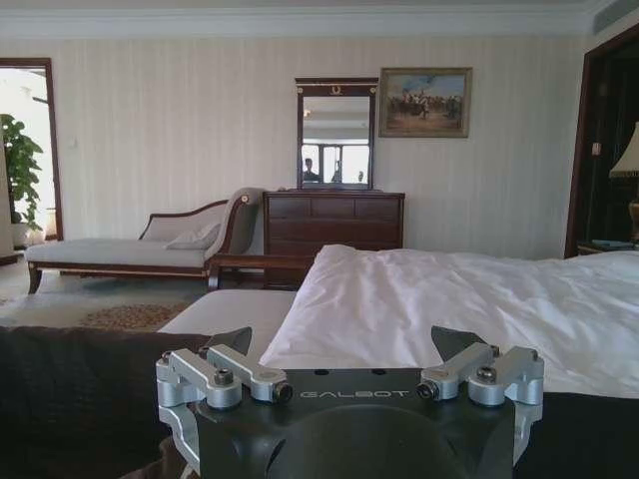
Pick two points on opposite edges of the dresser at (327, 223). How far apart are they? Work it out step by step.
Actual span ≈ 112.6 cm
Edge pixels: (265, 223), (402, 223)
Apparent span = 402 - 265 = 137 px
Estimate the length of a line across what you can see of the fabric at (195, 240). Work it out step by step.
Actual span ≈ 43.0 cm
Edge pixels: (167, 249), (218, 233)
Apparent span = √((218 - 167)² + (249 - 233)²) = 53 px
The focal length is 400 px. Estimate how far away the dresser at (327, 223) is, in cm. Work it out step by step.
Depth = focal length · actual span / apparent span = 400 · 112.6 / 137 = 328.8 cm
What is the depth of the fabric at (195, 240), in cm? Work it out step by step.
Depth = focal length · actual span / apparent span = 400 · 43.0 / 53 = 324.5 cm
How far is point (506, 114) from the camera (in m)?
3.49
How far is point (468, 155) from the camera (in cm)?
356.2
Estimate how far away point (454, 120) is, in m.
3.52
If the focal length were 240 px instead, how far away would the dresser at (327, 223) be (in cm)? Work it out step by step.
Depth = focal length · actual span / apparent span = 240 · 112.6 / 137 = 197.3 cm
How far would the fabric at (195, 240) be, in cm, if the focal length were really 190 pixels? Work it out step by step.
Depth = focal length · actual span / apparent span = 190 · 43.0 / 53 = 154.2 cm
